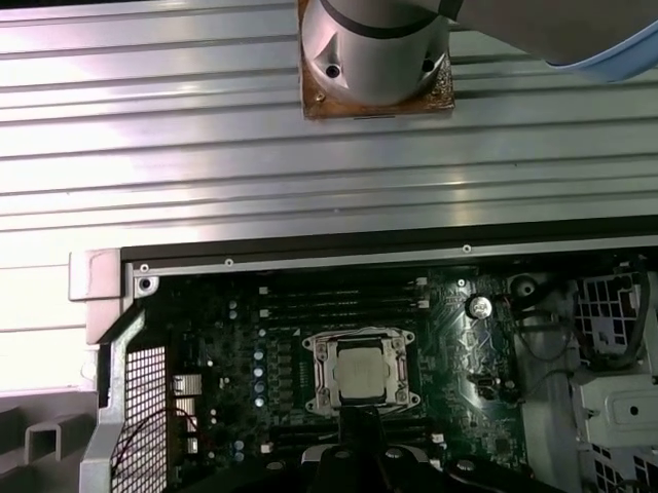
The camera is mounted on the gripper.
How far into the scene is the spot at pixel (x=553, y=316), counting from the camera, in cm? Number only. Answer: 38.6
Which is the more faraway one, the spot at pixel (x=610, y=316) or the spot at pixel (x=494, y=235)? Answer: spot at pixel (x=610, y=316)
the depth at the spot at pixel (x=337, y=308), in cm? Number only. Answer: 37.7
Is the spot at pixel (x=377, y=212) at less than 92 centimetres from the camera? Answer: Yes
